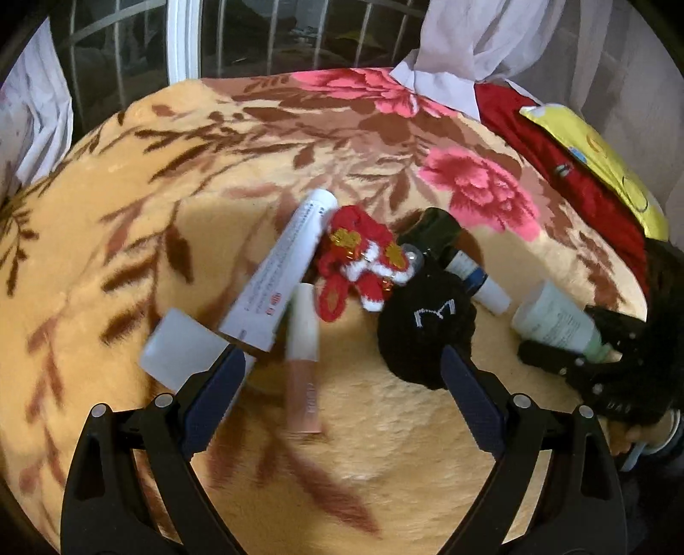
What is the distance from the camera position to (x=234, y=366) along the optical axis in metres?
0.10

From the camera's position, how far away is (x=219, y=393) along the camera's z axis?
8.4 cm

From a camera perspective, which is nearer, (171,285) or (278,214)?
(171,285)

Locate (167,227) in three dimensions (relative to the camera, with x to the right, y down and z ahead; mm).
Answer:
(-128, -36, 158)

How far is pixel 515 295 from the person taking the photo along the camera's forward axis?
0.648 feet

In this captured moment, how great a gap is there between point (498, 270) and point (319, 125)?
0.869ft

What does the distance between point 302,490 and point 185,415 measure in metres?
0.07

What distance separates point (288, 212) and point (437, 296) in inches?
4.83

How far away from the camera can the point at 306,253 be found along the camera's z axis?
15.3 centimetres

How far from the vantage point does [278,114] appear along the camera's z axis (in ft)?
0.95

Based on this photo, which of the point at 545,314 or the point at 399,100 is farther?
the point at 399,100

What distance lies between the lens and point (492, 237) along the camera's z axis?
23.3 cm

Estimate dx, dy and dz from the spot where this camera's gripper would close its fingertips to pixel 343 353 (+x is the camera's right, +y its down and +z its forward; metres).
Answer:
(0.000, 0.009, 0.015)

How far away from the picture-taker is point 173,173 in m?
0.20

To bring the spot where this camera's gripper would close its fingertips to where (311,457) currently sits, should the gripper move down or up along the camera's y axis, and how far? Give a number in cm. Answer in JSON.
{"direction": "down", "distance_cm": 5.4}

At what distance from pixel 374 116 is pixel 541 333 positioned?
0.35 metres

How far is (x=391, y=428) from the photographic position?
121mm

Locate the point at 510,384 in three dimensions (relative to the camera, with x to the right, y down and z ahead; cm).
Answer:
(11.1, 7.1, 13.9)

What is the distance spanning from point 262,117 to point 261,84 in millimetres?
139

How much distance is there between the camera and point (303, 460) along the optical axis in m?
0.10

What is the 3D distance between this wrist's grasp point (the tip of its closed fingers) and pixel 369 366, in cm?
2.6

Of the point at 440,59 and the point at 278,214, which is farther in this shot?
the point at 440,59

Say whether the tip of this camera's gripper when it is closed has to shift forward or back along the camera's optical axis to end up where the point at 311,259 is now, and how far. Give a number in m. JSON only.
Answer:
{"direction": "forward", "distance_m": 0.025}

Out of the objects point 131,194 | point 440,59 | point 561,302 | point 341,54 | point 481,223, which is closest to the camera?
point 561,302

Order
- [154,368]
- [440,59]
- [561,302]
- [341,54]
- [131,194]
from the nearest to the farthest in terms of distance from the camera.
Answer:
[154,368] < [561,302] < [131,194] < [440,59] < [341,54]

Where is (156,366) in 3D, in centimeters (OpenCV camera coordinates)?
(-9.3, 4.4, 10.0)

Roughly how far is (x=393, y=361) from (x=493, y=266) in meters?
0.15
